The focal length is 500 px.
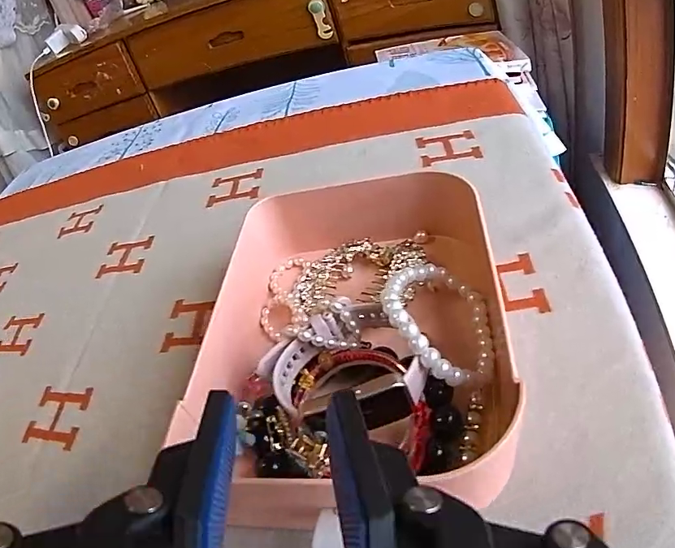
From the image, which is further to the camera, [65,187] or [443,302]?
[65,187]

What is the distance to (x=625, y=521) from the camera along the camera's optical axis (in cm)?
15.1

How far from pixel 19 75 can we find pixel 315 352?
144.9 cm

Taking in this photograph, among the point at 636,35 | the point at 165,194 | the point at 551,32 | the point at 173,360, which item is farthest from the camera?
the point at 551,32

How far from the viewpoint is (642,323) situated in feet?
2.28

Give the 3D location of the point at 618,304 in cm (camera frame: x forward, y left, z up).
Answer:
(22.5, -14.5, -1.5)

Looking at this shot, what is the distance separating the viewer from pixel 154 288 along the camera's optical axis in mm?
330

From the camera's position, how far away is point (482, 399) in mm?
201

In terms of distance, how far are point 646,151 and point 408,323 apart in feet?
2.70

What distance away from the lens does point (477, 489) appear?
15.3 cm

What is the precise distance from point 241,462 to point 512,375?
0.12 m

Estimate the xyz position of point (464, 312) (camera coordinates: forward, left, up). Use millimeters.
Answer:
(245, -64, -19)

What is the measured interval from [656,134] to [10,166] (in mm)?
1573

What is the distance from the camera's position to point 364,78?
1.691ft

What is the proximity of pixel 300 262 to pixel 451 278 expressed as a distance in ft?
0.32

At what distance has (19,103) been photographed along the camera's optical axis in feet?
3.83

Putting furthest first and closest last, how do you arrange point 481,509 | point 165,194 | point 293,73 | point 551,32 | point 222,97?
point 222,97 > point 293,73 > point 551,32 > point 165,194 > point 481,509

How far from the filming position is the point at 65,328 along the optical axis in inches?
12.67

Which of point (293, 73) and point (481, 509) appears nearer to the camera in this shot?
point (481, 509)

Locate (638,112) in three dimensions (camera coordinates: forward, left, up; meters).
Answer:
(0.715, -0.531, 0.275)

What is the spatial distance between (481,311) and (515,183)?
0.399 ft

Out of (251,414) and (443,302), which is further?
(443,302)

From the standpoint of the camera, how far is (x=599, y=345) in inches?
8.34
